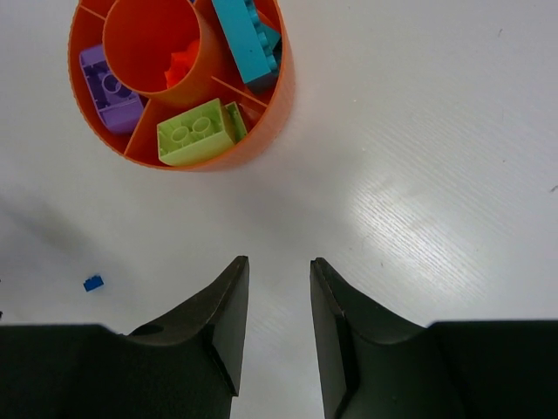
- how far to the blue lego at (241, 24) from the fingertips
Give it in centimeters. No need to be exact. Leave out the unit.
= 16
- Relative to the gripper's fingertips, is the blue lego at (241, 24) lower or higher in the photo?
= higher
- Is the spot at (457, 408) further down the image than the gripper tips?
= yes
